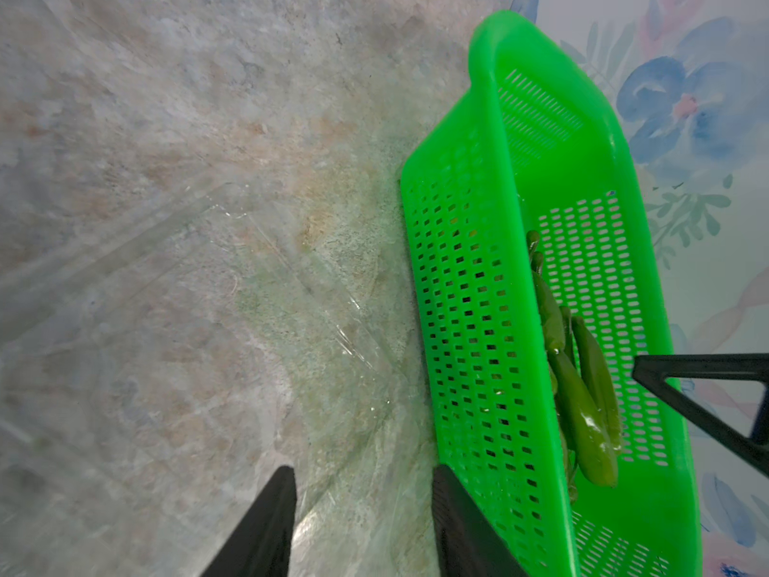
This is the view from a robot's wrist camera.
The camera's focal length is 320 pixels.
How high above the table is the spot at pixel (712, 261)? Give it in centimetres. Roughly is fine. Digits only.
13

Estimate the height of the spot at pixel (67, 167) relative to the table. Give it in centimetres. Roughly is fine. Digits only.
0

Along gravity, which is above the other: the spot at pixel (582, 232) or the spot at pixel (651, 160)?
spot at pixel (651, 160)

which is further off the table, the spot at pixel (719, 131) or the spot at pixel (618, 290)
spot at pixel (719, 131)

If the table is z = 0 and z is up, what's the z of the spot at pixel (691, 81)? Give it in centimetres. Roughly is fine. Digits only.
14

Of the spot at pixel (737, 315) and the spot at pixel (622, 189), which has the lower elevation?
spot at pixel (622, 189)

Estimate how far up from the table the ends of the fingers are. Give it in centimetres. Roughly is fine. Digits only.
8

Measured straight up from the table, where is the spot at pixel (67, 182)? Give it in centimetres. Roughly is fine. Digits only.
0

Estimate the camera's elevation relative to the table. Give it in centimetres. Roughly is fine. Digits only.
17

